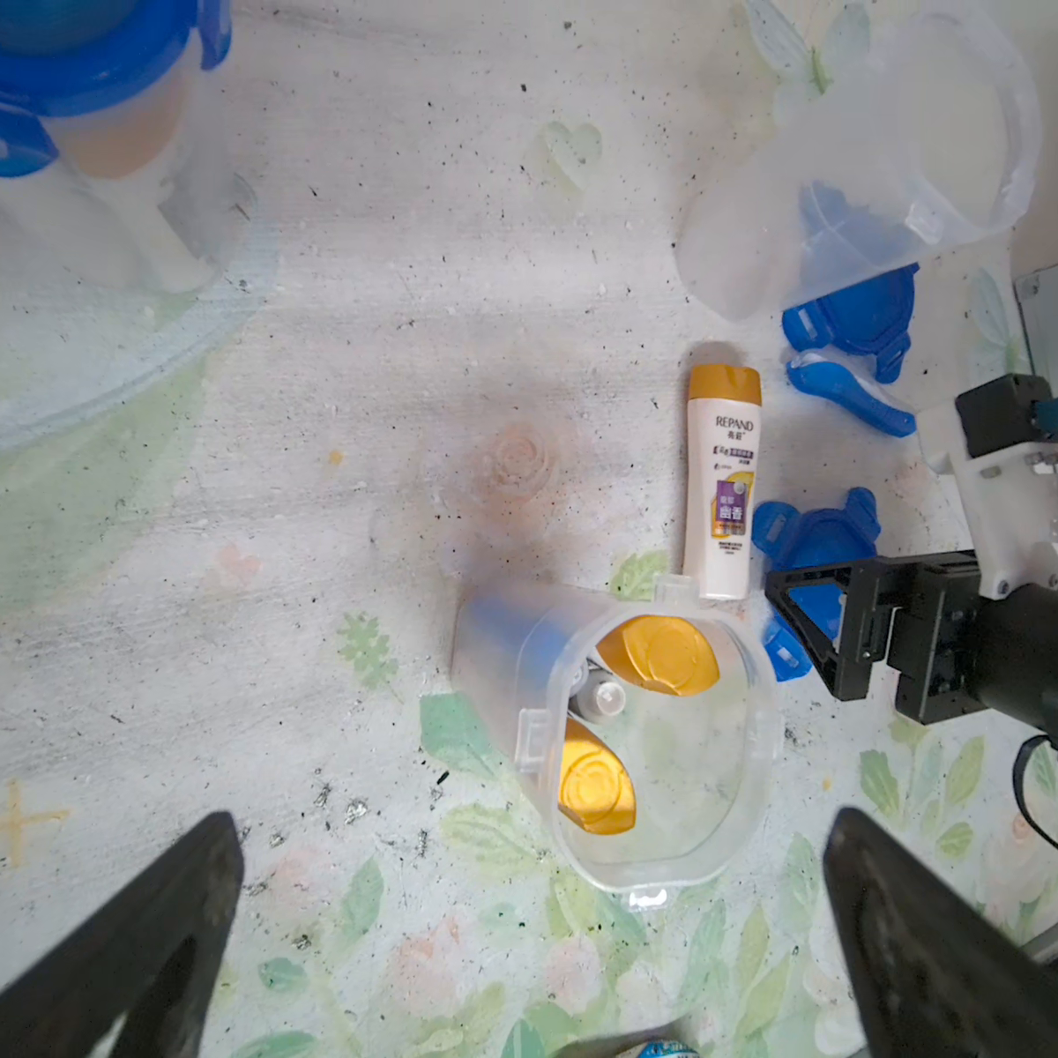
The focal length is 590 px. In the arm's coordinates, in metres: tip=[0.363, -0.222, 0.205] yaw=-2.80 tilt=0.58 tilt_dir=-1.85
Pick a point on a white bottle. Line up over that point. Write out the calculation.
White bottle: at (722, 485)
Where the gripper would land: (393, 625)
Gap right in the picture ≈ 0.169 m
Gap up in the picture ≈ 0.062 m
Picture right, in the arm's axes = (cos(yaw), sin(yaw)) = (cos(-2.80), sin(-2.80)) = (-0.942, -0.335)
Picture up, in the arm's axes = (-sin(yaw), cos(yaw)) = (0.335, -0.942)
Move = gap right · picture right + gap up · picture up = 0.169 · (-0.942, -0.335) + 0.062 · (0.335, -0.942) = (-0.138, -0.115) m
New position = tip + move = (0.363, -0.222) + (-0.138, -0.115) = (0.225, -0.337) m
Distance to move = √((-0.138)² + (-0.115)²) = 0.180 m
Lined up to begin with (within 0.02 m)? 0.180 ≥ 0.02, so no
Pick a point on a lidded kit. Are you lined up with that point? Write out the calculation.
Lidded kit: at (14, 83)
Where the gripper would land: (393, 625)
Gap right in the picture ≈ -0.087 m
Gap up in the picture ≈ 0.126 m
Picture right, in the arm's axes = (cos(yaw), sin(yaw)) = (cos(-2.80), sin(-2.80)) = (-0.942, -0.335)
Picture up, in the arm's axes = (-sin(yaw), cos(yaw)) = (0.335, -0.942)
Move = gap right · picture right + gap up · picture up = -0.087 · (-0.942, -0.335) + 0.126 · (0.335, -0.942) = (0.124, -0.090) m
New position = tip + move = (0.363, -0.222) + (0.124, -0.090) = (0.487, -0.312) m
Distance to move = √(0.124² + (-0.090)²) = 0.153 m
Lined up (within 0.02 m)? 0.153 ≥ 0.02, so no
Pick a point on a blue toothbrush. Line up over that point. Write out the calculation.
Blue toothbrush: at (849, 393)
Where the gripper would land: (393, 625)
Gap right in the picture ≈ 0.276 m
Gap up in the picture ≈ 0.116 m
Picture right, in the arm's axes = (cos(yaw), sin(yaw)) = (cos(-2.80), sin(-2.80)) = (-0.942, -0.335)
Picture up, in the arm's axes = (-sin(yaw), cos(yaw)) = (0.335, -0.942)
Move = gap right · picture right + gap up · picture up = 0.276 · (-0.942, -0.335) + 0.116 · (0.335, -0.942) = (-0.221, -0.202) m
New position = tip + move = (0.363, -0.222) + (-0.221, -0.202) = (0.142, -0.424) m
Distance to move = √((-0.221)² + (-0.202)²) = 0.299 m
Lined up to begin with (within 0.02 m)? 0.299 ≥ 0.02, so no
